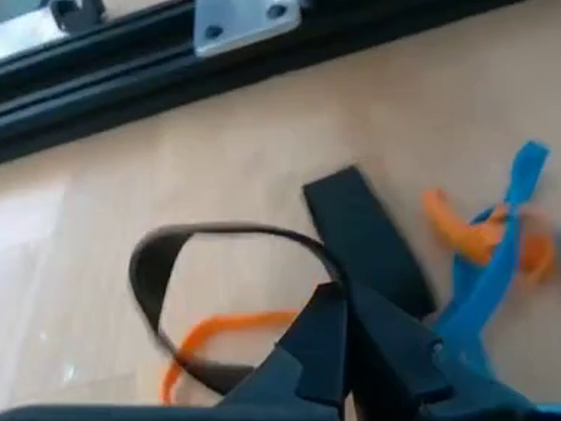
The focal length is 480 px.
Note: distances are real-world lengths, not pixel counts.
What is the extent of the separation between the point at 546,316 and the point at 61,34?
0.327m

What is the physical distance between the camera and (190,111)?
0.745 ft

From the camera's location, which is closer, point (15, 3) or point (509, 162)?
point (509, 162)

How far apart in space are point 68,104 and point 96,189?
52 mm

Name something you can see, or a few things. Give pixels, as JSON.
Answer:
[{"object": "black band", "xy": [215, 242]}]

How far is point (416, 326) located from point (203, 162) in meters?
0.140

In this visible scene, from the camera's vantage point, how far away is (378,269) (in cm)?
13.7

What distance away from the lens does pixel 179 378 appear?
0.143 m

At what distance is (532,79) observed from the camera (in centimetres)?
17.4

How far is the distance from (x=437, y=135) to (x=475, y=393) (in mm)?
127

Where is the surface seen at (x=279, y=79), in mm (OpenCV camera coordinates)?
(0, -60, 221)

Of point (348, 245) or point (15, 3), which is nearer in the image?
point (348, 245)

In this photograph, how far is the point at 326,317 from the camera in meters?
0.085

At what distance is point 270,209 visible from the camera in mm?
174

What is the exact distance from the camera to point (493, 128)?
0.542 ft

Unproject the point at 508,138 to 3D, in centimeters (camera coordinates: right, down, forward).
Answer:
(7.8, -2.4, 16.0)

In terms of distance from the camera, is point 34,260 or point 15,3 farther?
point 15,3

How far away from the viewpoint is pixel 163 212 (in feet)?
0.626
